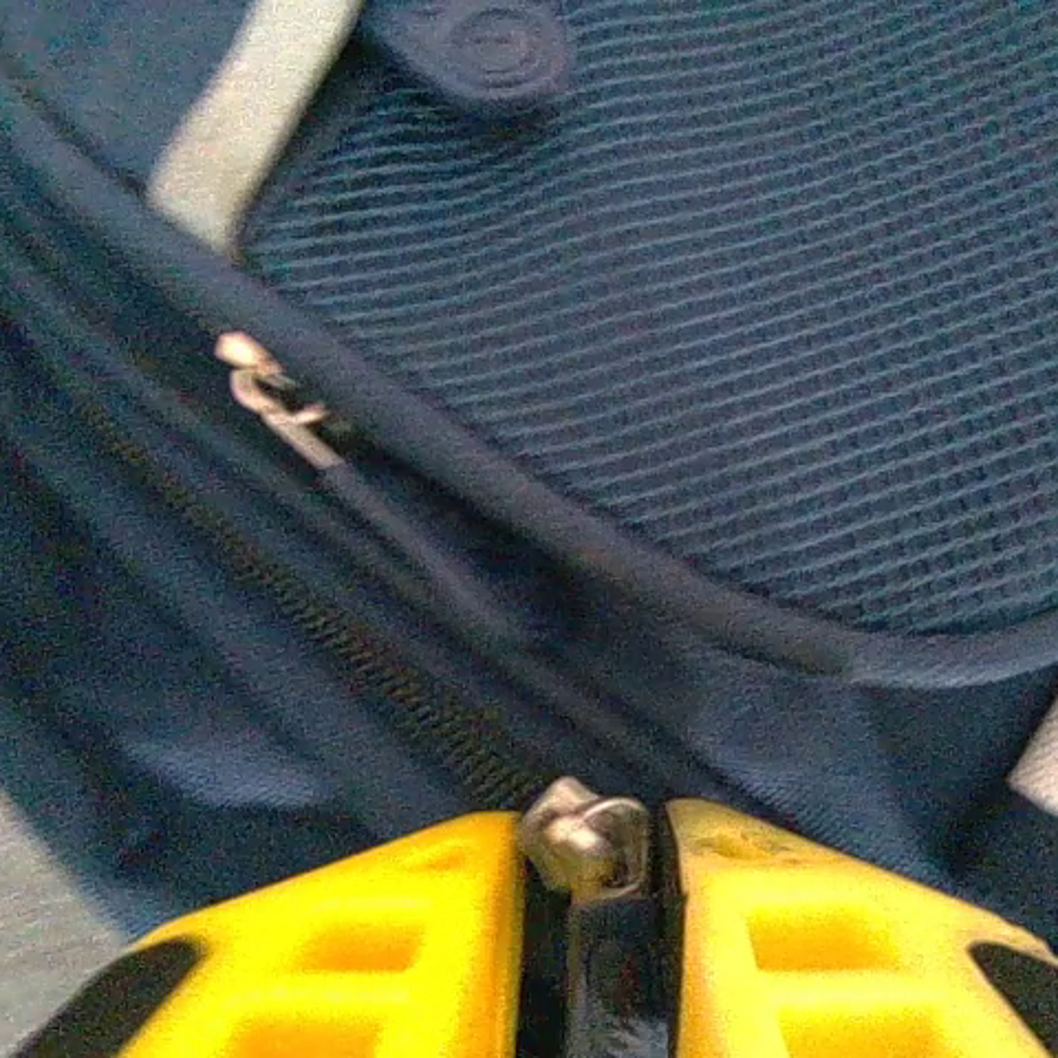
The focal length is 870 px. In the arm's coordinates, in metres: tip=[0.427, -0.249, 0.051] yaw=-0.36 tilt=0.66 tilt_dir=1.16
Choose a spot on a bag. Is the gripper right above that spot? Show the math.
Bag: pixel (426, 408)
Where the gripper would land: (586, 852)
Offset right in the image ≈ -0.015 m
Offset up in the image ≈ 0.042 m
Image right, in the arm's axes = (cos(yaw), sin(yaw)) = (cos(-0.36), sin(-0.36)) = (0.936, -0.352)
Image up, in the arm's axes = (-sin(yaw), cos(yaw)) = (0.352, 0.936)
Move = offset right × image right + offset up × image up = -0.015 × (0.936, -0.352) + 0.042 × (0.352, 0.936) = (0.001, 0.045) m
Goal = tip + move = (0.427, -0.249) + (0.001, 0.045) = (0.428, -0.204) m
Length of the move = √(0.001² + 0.045²) = 0.045 m
Lined up (within 0.02 m)? 0.045 ≥ 0.02, so no
